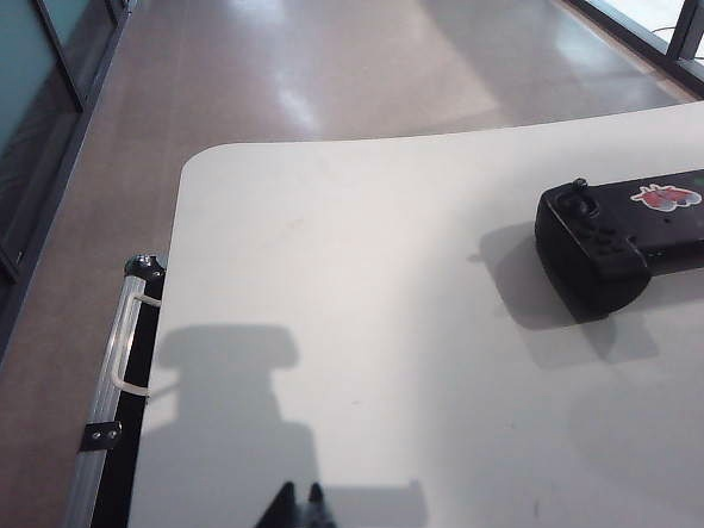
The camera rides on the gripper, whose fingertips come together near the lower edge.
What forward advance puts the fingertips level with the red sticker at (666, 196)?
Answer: 0.339 m
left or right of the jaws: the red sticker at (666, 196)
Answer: right
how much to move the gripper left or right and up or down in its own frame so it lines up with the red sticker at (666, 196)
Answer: 0.248 m to the right, 0.062 m down
